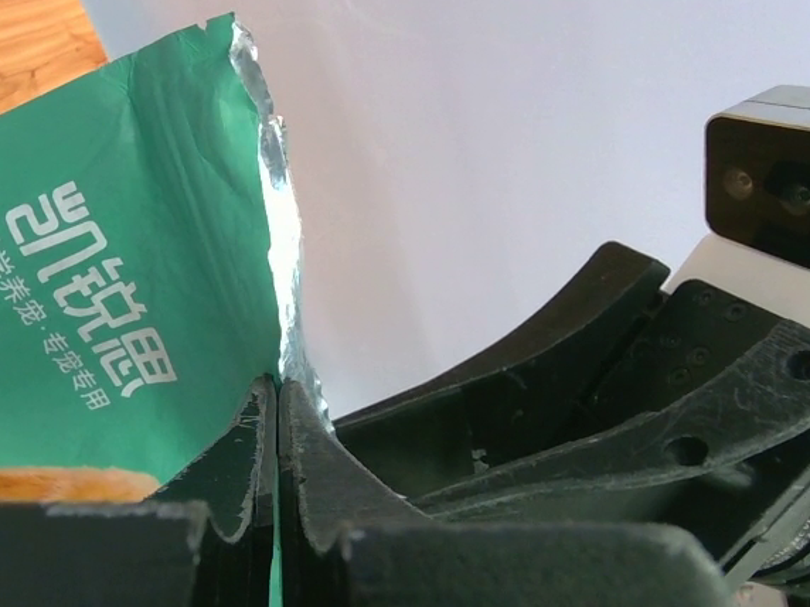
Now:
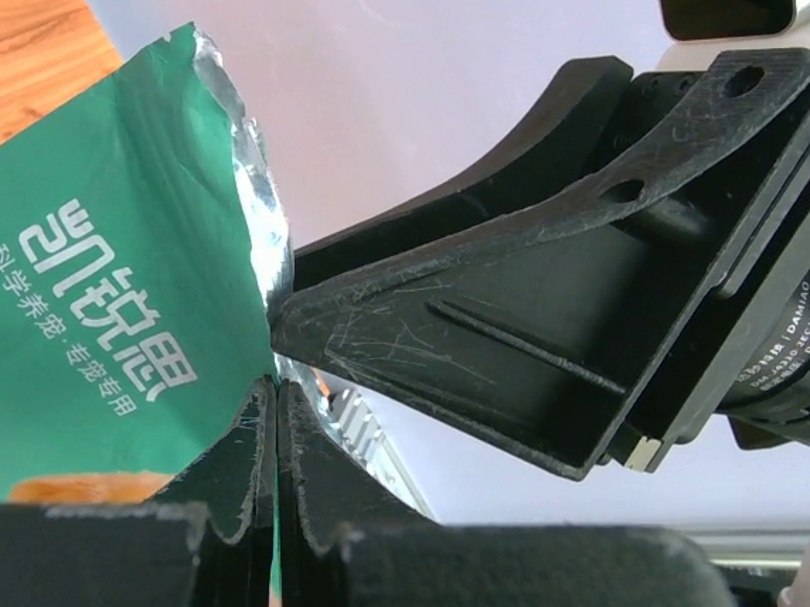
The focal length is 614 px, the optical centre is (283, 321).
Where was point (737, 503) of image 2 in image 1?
hidden
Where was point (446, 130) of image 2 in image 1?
[416, 140]
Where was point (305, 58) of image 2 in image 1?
[282, 50]
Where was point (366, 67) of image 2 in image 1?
[343, 66]
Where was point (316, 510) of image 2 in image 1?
on the gripper
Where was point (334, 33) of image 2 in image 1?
[315, 28]
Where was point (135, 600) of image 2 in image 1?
on the gripper
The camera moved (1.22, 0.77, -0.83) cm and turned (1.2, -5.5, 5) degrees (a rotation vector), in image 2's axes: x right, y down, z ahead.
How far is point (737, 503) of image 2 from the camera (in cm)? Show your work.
Same point in image 1: hidden, so can't triangulate
Estimated depth ≈ 68.5 cm
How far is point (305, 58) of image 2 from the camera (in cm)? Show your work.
Same point in image 1: (282, 50)
Lens distortion: small
Corrected for the turn = (282, 50) rotated by (-1.2, 5.5, -5) degrees = (318, 63)
Shift in x = 318 - 305 = 13 px
Pixels from centre = 318 - 283 = 35 px
Depth = (focal length × move right - pixels from centre × move ahead) / shift = (614 × 1.22 - 35 × (-0.83)) / 13 = (749.08 - (-29.05)) / 13 = 778.13 / 13 = 59.9 cm
